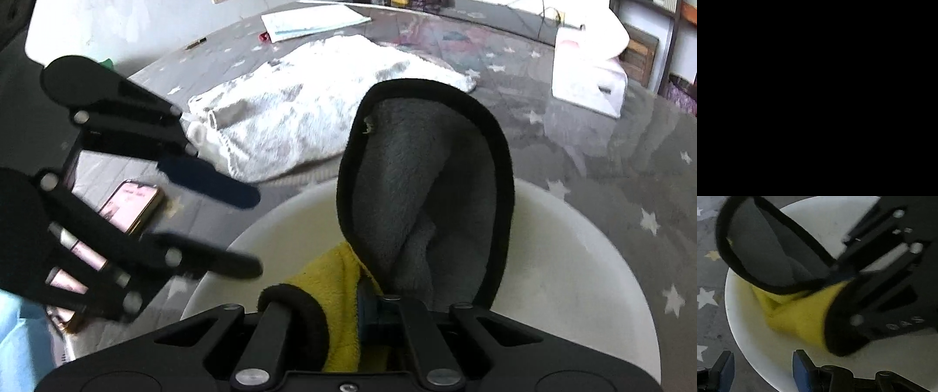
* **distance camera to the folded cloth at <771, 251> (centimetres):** 18.7
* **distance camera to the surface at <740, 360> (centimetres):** 19.9
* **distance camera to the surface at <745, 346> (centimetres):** 16.5
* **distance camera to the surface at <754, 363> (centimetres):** 15.8
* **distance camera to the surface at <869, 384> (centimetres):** 10.3
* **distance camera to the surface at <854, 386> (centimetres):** 9.5
